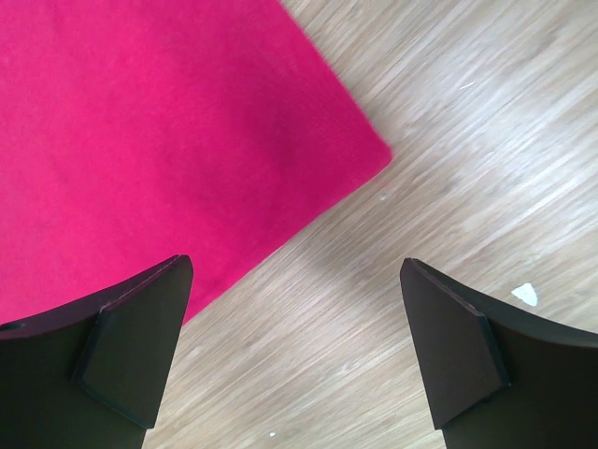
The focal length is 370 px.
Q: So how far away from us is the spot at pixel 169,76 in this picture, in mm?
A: 196 mm
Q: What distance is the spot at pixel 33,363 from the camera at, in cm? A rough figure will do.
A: 6 cm
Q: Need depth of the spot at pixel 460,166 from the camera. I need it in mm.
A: 177 mm
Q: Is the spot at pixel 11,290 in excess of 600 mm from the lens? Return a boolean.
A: false
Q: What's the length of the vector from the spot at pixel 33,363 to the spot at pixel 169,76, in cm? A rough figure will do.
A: 17 cm
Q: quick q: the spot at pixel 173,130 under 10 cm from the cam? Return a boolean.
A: false
